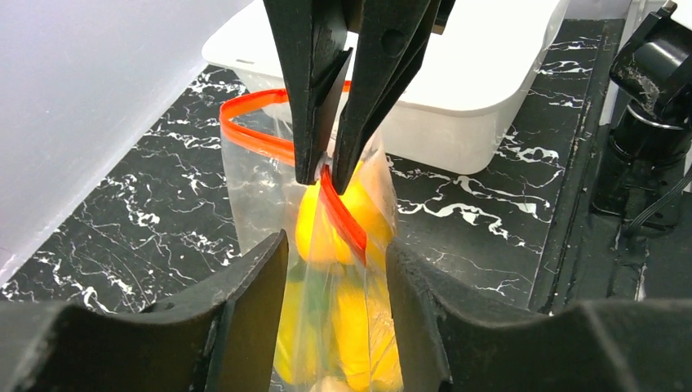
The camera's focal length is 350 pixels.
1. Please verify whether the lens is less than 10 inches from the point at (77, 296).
No
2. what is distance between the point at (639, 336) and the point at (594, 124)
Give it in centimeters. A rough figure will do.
The distance is about 49 centimeters.
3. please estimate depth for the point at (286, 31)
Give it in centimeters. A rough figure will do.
It's roughly 12 centimeters from the lens.
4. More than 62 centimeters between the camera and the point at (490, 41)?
No
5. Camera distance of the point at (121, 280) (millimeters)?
Somewhere near 490 millimeters.
